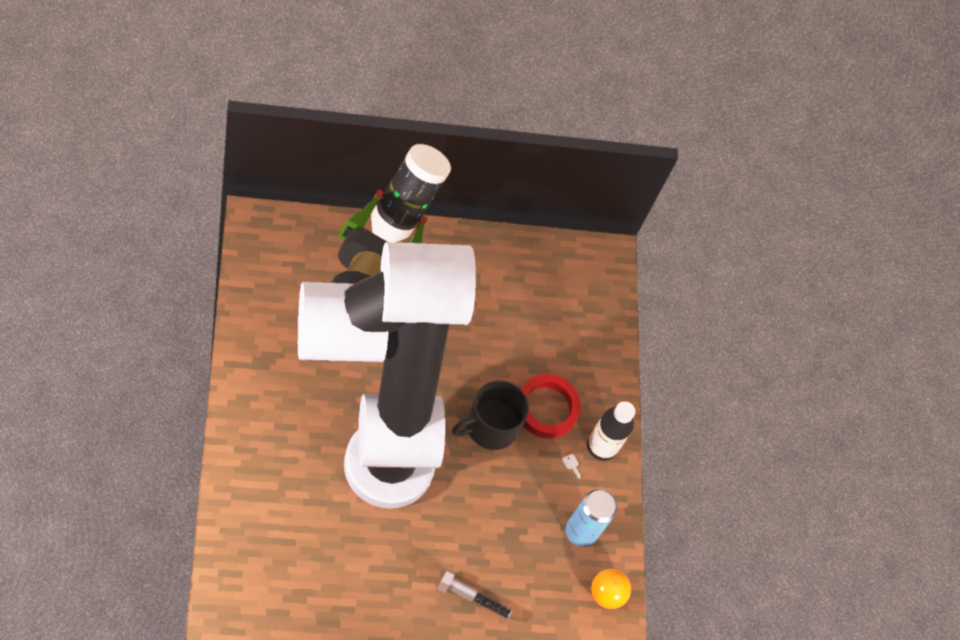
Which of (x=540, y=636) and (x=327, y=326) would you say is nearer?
(x=327, y=326)

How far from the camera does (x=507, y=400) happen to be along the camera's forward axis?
2713 mm

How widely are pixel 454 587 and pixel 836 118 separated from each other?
2.063 metres

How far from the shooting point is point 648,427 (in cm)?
371.8

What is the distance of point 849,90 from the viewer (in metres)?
4.209

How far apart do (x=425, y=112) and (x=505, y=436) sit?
1496 mm

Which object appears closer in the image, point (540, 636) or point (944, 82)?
point (540, 636)

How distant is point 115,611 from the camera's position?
3.345 metres

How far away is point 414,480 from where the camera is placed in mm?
2613

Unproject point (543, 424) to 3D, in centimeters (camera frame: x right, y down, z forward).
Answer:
(10.2, 16.9, 270.3)

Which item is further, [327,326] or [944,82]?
[944,82]

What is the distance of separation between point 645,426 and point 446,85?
0.960 m

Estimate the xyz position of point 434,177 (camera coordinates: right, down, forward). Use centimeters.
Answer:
(-6.9, -21.5, 253.0)

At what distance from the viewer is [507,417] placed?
8.920 ft

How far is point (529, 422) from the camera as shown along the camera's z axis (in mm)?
2700

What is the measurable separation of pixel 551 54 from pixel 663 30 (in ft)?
1.006

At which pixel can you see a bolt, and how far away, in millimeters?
[471, 594], 2561 millimeters

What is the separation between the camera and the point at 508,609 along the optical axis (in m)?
2.564
